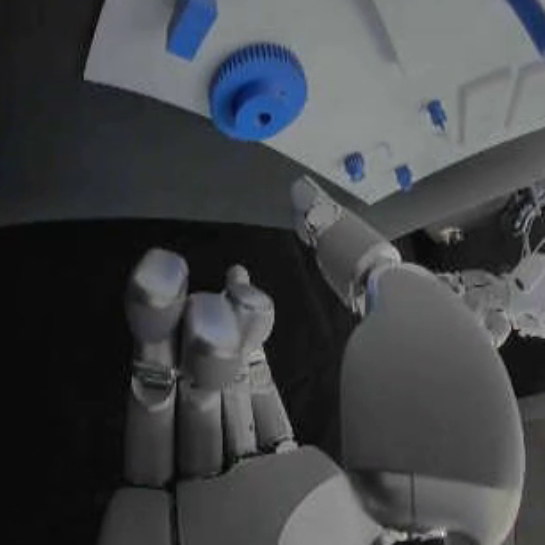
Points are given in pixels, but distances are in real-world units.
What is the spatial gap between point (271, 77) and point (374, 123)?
0.12 metres

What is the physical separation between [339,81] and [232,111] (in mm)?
76

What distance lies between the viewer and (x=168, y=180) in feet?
0.68

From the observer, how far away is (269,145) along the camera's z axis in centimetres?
20.1

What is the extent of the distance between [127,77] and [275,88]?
0.08m

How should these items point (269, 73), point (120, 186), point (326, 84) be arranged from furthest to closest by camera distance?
point (120, 186)
point (326, 84)
point (269, 73)

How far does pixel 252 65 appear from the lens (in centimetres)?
11.4

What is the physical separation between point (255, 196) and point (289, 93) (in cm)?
16.0

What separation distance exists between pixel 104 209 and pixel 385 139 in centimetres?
28.4

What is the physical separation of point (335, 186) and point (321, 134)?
0.377ft

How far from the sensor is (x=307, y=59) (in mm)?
128

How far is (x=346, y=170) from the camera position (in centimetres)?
24.3

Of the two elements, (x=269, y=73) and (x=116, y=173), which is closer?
(x=269, y=73)

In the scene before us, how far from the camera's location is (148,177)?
0.630 feet

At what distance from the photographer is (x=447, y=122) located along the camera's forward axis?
0.20m

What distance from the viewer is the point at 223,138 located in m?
0.18

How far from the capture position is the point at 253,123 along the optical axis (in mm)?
141

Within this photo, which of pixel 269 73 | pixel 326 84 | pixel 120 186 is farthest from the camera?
pixel 120 186

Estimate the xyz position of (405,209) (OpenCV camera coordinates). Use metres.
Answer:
(0.292, -0.121, 0.482)

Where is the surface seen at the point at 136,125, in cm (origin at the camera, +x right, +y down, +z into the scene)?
(-9.3, -8.1, 14.1)

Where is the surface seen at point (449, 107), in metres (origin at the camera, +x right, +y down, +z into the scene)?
(0.165, -0.135, 0.175)

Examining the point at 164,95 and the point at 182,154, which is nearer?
the point at 164,95
